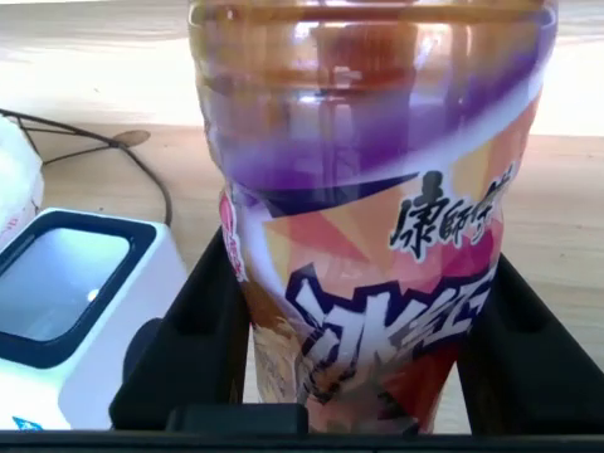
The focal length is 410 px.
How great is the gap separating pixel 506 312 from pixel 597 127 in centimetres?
43.9

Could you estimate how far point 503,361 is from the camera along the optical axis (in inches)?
2.92

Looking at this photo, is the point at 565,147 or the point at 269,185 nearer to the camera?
the point at 269,185

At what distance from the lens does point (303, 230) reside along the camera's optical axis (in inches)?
2.77

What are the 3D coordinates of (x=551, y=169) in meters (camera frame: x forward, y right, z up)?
(0.382, 0.238, 0.054)

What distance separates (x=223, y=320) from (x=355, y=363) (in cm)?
2.8

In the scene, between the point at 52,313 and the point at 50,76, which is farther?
the point at 50,76

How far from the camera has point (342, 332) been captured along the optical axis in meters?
0.079

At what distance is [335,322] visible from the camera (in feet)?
0.258

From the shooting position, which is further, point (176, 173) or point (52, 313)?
point (176, 173)

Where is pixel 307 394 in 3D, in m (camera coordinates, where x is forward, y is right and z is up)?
(0.092, 0.001, -0.038)

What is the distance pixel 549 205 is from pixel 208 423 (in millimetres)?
363

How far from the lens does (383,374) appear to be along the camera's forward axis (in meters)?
0.085

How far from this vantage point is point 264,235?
7.5 cm

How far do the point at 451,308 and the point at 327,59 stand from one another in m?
0.052

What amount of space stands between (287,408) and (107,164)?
0.478 meters

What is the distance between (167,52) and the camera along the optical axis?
48.1 cm

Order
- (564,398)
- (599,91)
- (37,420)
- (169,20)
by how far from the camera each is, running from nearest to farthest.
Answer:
(564,398) < (37,420) < (599,91) < (169,20)

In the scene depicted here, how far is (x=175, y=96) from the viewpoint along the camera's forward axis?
0.515 metres

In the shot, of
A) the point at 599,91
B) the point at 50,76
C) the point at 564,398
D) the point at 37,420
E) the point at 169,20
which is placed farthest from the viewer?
the point at 50,76

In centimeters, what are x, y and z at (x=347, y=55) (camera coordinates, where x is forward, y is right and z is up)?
(5.5, 0.6, 2.3)

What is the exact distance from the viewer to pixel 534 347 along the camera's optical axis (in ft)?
0.250

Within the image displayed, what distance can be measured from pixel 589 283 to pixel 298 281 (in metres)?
0.284
